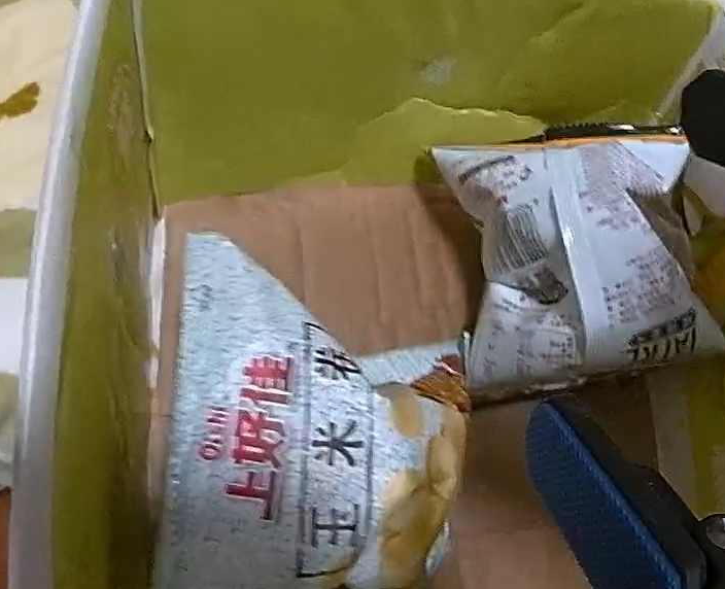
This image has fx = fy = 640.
Can you tell how far the white printed bag at x=581, y=269 is from the camera? A rough figure will do. Spell it out. Two hundred thirty millimetres.
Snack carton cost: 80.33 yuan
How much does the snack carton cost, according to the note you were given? 80.33 yuan
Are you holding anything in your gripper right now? No, your gripper doesn't appear to be holding anything.
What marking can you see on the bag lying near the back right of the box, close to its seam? It has a barcode and small printed text on it.
Compute the depth of the point at x=340, y=287 in camera coordinates. A rough figure will do. Spell it out. Two hundred eighty millimetres.
Camera-to-green cardboard box at x=367, y=50 range? A rough figure will do. Spell it out. Two hundred twenty-nine millimetres.
depth from camera for the grey corn-chip bag at x=305, y=461
A rough figure will do. Spell it out. One hundred eighty-one millimetres.
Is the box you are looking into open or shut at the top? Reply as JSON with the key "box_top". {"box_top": "open"}
